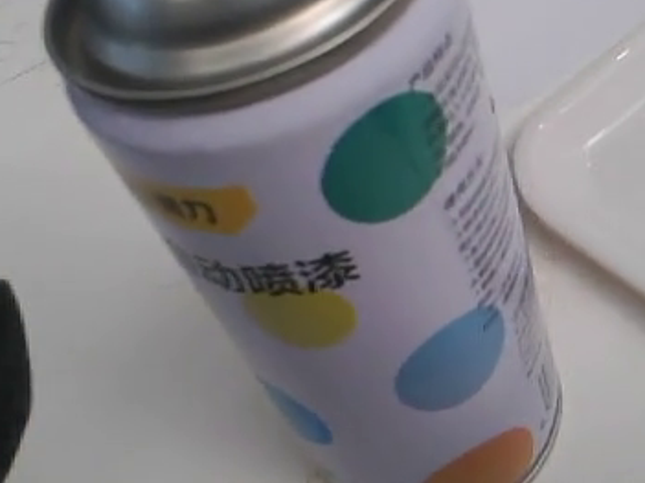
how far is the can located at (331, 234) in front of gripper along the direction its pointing 0.5 in
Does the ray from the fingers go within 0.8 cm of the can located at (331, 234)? no
